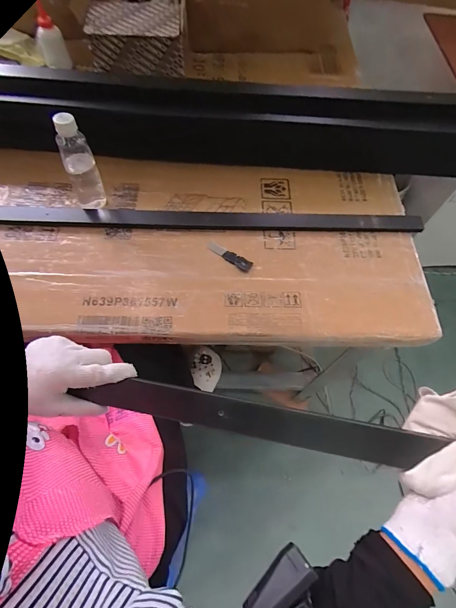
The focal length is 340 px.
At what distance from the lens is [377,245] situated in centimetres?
66.0

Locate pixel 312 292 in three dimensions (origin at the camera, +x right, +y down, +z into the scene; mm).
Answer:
(155, -22, 613)

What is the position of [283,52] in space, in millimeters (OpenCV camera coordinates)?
(140, -637, 849)

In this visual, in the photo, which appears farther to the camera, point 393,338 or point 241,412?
point 393,338

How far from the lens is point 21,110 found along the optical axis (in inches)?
24.84

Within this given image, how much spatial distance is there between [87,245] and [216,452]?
2.534 feet

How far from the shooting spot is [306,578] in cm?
29.3

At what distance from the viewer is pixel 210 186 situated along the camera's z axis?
693 millimetres

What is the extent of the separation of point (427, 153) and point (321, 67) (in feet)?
1.205

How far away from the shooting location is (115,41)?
2.251 feet

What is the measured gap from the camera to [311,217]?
669 mm

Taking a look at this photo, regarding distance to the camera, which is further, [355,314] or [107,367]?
[355,314]

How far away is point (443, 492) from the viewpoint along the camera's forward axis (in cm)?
30.5

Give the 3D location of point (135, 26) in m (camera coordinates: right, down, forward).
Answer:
(-0.185, -0.560, 0.675)

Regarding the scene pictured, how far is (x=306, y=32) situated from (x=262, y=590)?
1066 mm

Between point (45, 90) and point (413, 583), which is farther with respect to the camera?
point (45, 90)

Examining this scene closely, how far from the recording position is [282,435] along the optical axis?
35.1 centimetres

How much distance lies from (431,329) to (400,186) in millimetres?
827

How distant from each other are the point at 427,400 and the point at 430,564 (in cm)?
14.4

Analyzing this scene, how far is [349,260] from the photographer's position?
0.648 m

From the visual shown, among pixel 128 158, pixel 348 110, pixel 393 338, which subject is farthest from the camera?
pixel 128 158

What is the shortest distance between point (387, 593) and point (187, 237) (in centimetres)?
56.0

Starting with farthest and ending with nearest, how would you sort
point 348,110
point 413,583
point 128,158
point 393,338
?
1. point 128,158
2. point 348,110
3. point 393,338
4. point 413,583
